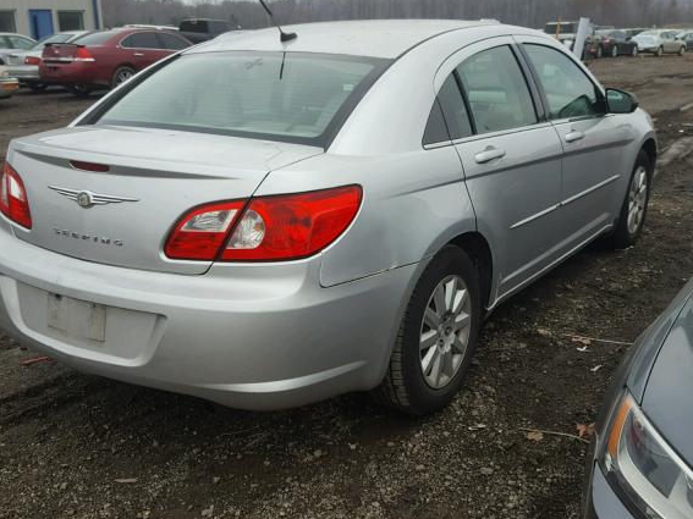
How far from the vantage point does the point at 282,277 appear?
2392mm

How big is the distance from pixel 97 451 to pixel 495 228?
1957 mm

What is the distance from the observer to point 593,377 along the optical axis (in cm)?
354

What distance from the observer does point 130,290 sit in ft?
8.05

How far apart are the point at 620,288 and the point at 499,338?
1209 millimetres

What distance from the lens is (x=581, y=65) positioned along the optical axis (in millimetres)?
4763

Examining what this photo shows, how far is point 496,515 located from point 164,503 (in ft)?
3.85

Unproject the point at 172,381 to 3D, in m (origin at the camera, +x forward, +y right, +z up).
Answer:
(2.48, -0.59, -0.41)

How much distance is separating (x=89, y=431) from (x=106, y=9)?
78.1 metres

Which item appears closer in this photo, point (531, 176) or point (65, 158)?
point (65, 158)

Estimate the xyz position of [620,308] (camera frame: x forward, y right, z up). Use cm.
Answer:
(440, 163, -29)

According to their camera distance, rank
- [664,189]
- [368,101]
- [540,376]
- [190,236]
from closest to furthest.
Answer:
[190,236] < [368,101] < [540,376] < [664,189]

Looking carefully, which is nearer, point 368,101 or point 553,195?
point 368,101

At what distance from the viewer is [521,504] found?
2.59 meters

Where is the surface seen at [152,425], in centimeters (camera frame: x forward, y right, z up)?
(310, -83, -71)

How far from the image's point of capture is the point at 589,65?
105 feet

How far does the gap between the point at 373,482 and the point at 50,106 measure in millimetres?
15489

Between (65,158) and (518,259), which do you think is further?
(518,259)

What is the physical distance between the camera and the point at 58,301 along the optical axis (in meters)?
2.63

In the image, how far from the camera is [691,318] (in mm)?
1917

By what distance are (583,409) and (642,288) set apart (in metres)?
1.76

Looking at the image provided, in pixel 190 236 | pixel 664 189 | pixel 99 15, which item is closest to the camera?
pixel 190 236

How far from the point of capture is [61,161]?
106 inches
